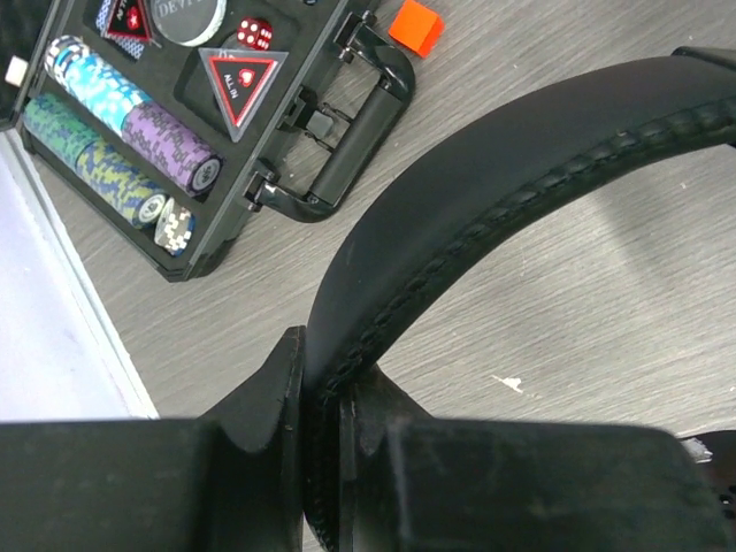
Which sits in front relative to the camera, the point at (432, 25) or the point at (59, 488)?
point at (59, 488)
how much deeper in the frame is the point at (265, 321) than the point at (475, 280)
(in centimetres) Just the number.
5.7
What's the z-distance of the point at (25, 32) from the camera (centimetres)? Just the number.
38.0
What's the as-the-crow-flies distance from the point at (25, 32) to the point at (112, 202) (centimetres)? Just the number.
16.2
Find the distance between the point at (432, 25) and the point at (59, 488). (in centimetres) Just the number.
35.0
